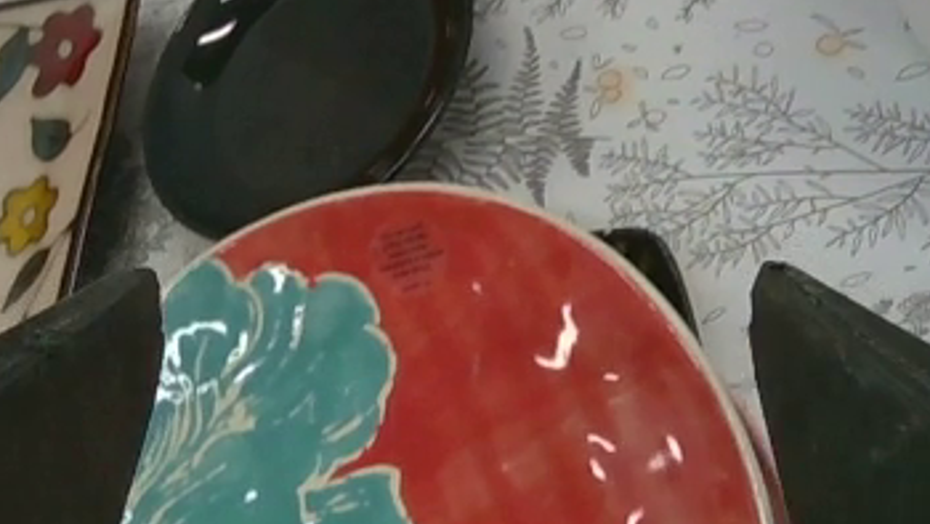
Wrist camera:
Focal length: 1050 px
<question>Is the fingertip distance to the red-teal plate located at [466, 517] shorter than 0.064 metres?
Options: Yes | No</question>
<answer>No</answer>
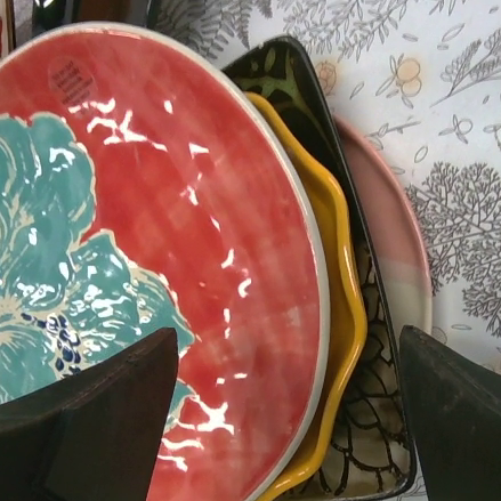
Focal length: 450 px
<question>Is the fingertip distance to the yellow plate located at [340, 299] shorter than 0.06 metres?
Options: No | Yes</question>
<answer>Yes</answer>
